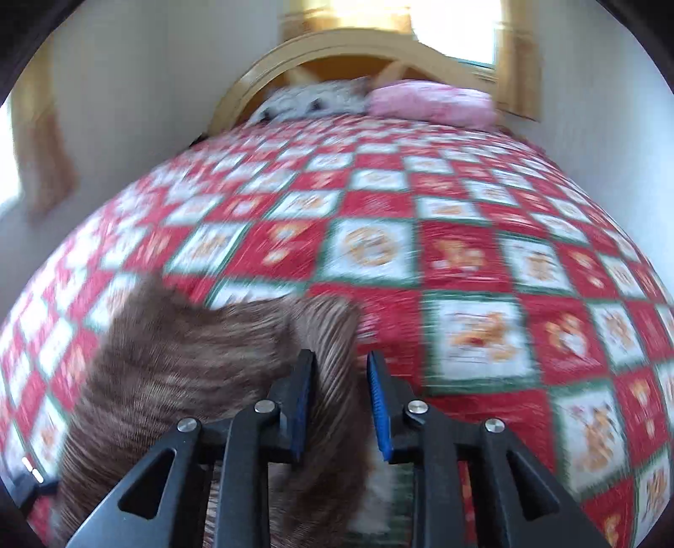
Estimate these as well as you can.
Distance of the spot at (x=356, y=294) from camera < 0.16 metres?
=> nope
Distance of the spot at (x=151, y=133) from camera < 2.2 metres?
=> yep
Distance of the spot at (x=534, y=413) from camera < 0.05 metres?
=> nope
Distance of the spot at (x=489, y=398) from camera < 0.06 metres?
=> nope
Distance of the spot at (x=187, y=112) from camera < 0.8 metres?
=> nope
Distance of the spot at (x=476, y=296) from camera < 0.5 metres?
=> yep
